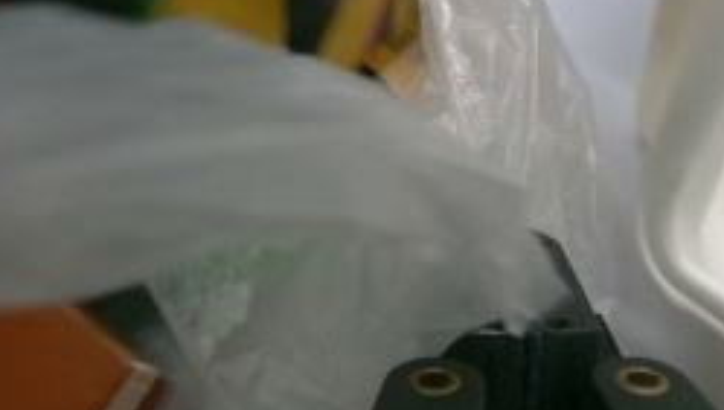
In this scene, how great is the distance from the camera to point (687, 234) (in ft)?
0.336

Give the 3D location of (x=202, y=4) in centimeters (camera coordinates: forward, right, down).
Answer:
(9.5, -2.2, -2.8)

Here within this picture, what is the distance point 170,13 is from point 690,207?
0.087m

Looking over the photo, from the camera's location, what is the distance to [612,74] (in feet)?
0.531

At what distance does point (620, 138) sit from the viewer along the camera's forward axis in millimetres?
145

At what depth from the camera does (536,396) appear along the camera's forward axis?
3.02 inches

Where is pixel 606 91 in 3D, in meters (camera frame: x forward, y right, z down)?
(0.158, 0.063, -0.029)

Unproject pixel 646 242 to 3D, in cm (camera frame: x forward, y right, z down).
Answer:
(10.3, 4.9, 0.6)

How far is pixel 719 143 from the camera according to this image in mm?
98

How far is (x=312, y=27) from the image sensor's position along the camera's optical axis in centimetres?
11.0

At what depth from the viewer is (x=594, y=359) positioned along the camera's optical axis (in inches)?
3.02

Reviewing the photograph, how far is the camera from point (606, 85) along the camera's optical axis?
15.9 cm

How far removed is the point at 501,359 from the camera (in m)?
0.078
